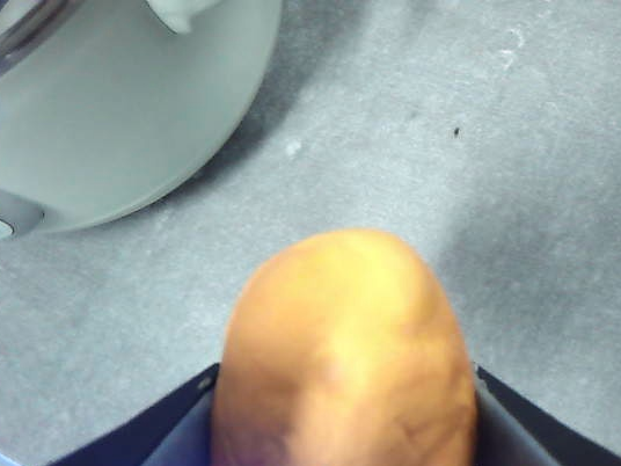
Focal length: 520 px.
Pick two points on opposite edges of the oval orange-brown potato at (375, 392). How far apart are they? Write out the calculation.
Physical size ≈ 5.4 cm
Endpoints: (214, 391), (473, 393)
Size in the image = √((473 − 214)² + (393 − 391)²) = 259 px
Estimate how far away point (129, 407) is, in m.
0.278
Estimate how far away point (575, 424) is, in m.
0.245
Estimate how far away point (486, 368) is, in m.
0.255
